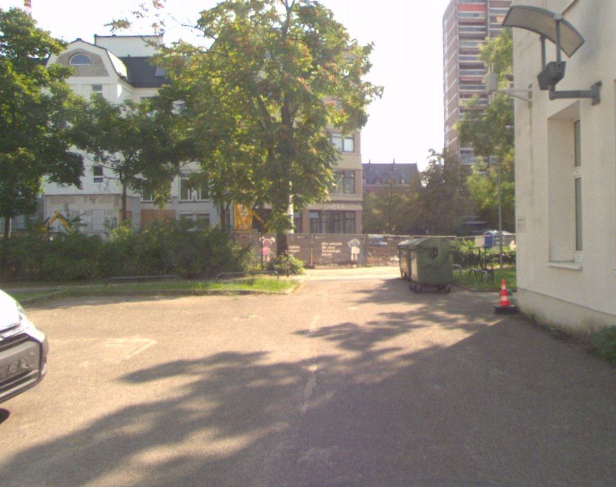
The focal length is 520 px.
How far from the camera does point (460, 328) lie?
9.41 metres

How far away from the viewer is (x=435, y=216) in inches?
2322

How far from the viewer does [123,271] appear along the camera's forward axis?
746 inches

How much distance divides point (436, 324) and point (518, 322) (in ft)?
5.04

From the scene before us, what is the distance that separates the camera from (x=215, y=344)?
8.20 metres

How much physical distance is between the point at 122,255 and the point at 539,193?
48.6 feet

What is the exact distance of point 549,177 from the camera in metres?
7.64

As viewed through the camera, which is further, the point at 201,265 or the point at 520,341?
the point at 201,265

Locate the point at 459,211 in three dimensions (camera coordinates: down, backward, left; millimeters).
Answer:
(-3670, -57797, -17867)

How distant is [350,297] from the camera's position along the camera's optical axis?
13459 mm

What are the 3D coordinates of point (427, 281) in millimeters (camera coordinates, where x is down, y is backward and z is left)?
(962, -12776, -3131)

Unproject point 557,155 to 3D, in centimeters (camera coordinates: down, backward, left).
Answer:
(-137, -763, -393)

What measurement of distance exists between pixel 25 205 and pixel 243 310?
11221 mm

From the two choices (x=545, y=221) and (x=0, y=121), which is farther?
(x=0, y=121)

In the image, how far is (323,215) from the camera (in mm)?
51194

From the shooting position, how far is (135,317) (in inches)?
434

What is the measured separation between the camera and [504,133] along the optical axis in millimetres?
20972

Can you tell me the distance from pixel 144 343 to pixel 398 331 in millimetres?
4290

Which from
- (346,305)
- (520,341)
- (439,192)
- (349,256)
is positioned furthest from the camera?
(439,192)

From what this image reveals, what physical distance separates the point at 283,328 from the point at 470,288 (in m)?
7.79

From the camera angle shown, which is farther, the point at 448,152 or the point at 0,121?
the point at 448,152

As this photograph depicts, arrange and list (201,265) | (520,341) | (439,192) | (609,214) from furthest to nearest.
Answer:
(439,192) > (201,265) > (520,341) > (609,214)

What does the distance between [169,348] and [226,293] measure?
19.1 feet
